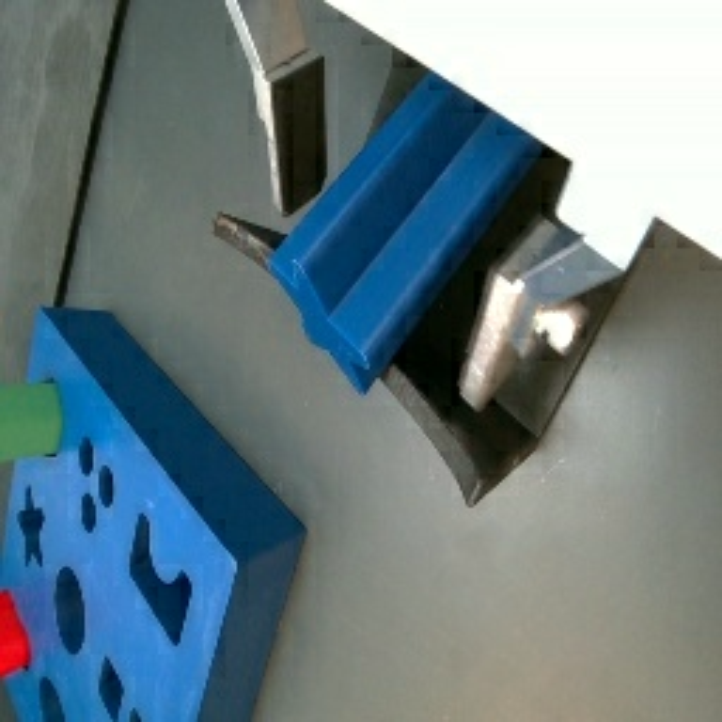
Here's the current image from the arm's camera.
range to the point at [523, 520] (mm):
178
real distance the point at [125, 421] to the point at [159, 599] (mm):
77
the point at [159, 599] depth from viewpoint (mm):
243
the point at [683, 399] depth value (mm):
148
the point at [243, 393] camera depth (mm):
266
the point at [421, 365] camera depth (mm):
162
